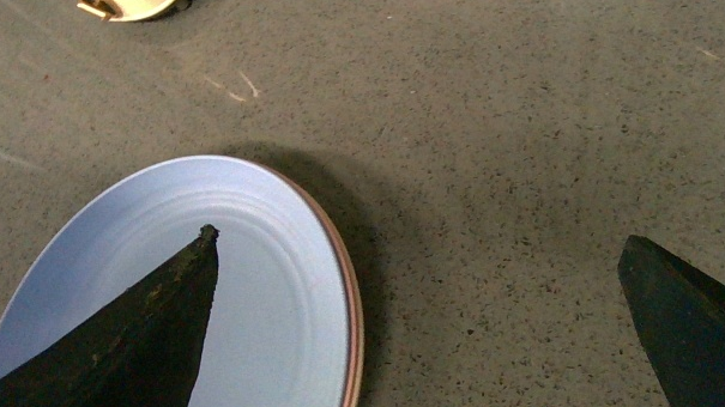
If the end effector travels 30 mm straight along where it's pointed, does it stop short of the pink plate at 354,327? yes
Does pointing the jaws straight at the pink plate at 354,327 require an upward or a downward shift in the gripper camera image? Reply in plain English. From the wrist cam's viewpoint, getting the tool on the pink plate at 354,327 means going down.
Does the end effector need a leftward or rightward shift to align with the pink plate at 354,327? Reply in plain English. With the gripper as reference, the pink plate at 354,327 sits to the left.
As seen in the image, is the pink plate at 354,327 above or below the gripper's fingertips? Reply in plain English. The pink plate at 354,327 appears below the gripper's fingertips in the image.
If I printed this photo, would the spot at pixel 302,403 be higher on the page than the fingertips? No.
